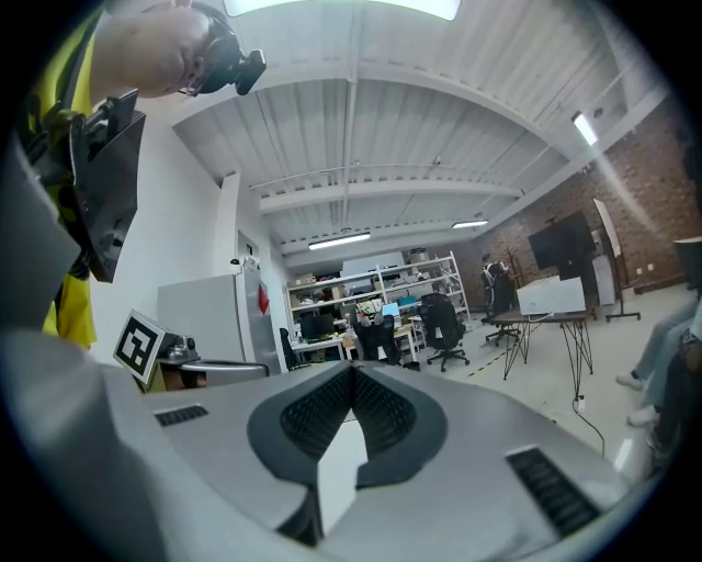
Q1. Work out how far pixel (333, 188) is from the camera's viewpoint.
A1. 220 cm

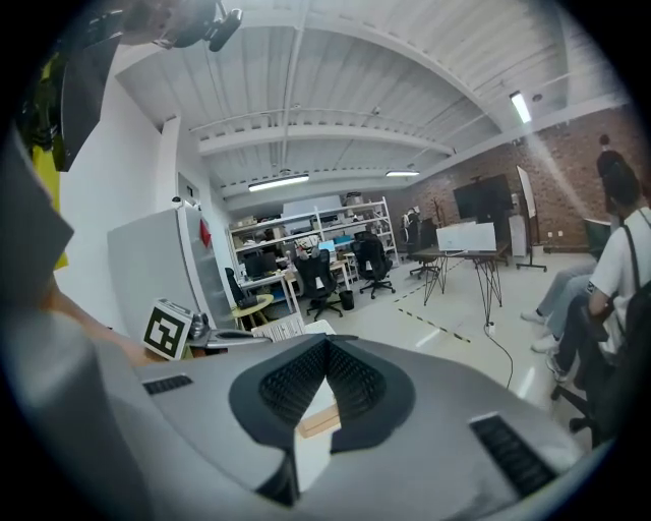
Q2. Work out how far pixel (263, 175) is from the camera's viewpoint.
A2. 315 cm

